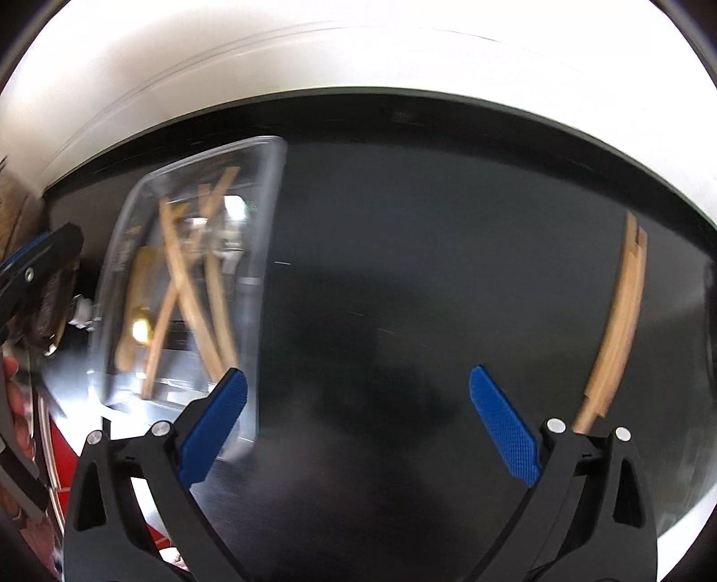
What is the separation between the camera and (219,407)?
3.46 inches

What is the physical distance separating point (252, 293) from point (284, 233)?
0.211ft

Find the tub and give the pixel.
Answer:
[254,250]

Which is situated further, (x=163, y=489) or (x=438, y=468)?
(x=438, y=468)

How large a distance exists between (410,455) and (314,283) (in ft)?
0.526

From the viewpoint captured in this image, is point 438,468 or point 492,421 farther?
point 438,468

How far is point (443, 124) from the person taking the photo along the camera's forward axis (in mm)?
272

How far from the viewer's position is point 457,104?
245 millimetres

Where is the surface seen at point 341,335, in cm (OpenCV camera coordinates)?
(-1.2, 3.2, 21.6)

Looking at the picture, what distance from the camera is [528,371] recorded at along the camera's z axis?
0.629ft

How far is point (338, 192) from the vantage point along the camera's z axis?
0.259 m

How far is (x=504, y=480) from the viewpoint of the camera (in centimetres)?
16.6

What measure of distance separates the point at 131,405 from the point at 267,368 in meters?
0.181

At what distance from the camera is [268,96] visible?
274 mm

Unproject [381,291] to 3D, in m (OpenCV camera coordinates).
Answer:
(0.020, -0.003, 0.224)

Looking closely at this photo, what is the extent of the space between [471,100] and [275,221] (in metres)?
0.260

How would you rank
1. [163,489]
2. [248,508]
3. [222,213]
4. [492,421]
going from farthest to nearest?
1. [222,213]
2. [248,508]
3. [492,421]
4. [163,489]

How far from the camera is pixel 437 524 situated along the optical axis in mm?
160
